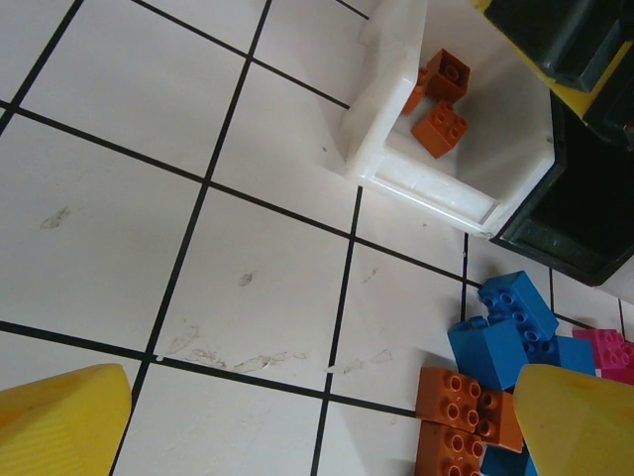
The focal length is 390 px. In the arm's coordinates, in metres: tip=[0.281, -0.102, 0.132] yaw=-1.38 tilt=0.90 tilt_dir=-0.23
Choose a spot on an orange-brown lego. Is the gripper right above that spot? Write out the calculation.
Orange-brown lego: pixel (448, 394)
Going straight down, the gripper lands at: (206, 379)
Error right in the picture ≈ 0.141 m
Error up in the picture ≈ -0.008 m
Picture right, in the arm's axes = (cos(yaw), sin(yaw)) = (cos(-1.38), sin(-1.38)) = (0.190, -0.982)
Picture up, in the arm's axes = (-sin(yaw), cos(yaw)) = (0.982, 0.190)
Move = error right * picture right + error up * picture up = 0.141 * (0.190, -0.982) + (-0.008) * (0.982, 0.190) = (0.019, -0.140) m
Target = tip + move = (0.281, -0.102) + (0.019, -0.140) = (0.300, -0.242) m
Length of the move = sqrt(0.019^2 + (-0.140)^2) = 0.141 m
Lined up (within 0.02 m)? 0.141 >= 0.02, so no
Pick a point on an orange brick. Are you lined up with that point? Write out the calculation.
Orange brick: pixel (450, 451)
Going straight down, the gripper lands at: (206, 379)
Error right in the picture ≈ 0.138 m
Error up in the picture ≈ -0.039 m
Picture right, in the arm's axes = (cos(yaw), sin(yaw)) = (cos(-1.38), sin(-1.38)) = (0.190, -0.982)
Picture up, in the arm's axes = (-sin(yaw), cos(yaw)) = (0.982, 0.190)
Move = error right * picture right + error up * picture up = 0.138 * (0.190, -0.982) + (-0.039) * (0.982, 0.190) = (-0.012, -0.143) m
Target = tip + move = (0.281, -0.102) + (-0.012, -0.143) = (0.269, -0.245) m
Length of the move = sqrt((-0.012)^2 + (-0.143)^2) = 0.144 m
Lined up (within 0.02 m)? 0.144 >= 0.02, so no
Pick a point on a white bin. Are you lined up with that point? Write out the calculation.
White bin: pixel (513, 119)
Going straight down, the gripper lands at: (206, 379)
Error right in the picture ≈ 0.189 m
Error up in the picture ≈ 0.178 m
Picture right, in the arm's axes = (cos(yaw), sin(yaw)) = (cos(-1.38), sin(-1.38)) = (0.190, -0.982)
Picture up, in the arm's axes = (-sin(yaw), cos(yaw)) = (0.982, 0.190)
Move = error right * picture right + error up * picture up = 0.189 * (0.190, -0.982) + 0.178 * (0.982, 0.190) = (0.211, -0.152) m
Target = tip + move = (0.281, -0.102) + (0.211, -0.152) = (0.492, -0.254) m
Length of the move = sqrt(0.211^2 + (-0.152)^2) = 0.260 m
Lined up (within 0.02 m)? 0.260 >= 0.02, so no
